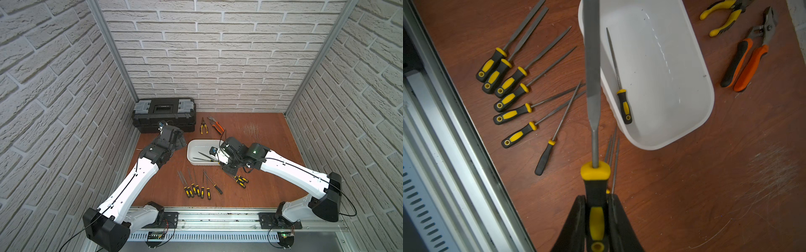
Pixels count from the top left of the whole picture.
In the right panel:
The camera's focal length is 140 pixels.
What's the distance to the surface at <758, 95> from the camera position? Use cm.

32.4 cm.

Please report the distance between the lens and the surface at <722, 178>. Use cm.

31.9 cm.

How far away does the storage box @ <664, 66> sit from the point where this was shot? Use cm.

28.1 cm.

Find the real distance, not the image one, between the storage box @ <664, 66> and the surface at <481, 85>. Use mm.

336 mm.

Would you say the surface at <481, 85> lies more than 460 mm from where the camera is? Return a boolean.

False

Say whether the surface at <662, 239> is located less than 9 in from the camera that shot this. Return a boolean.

False

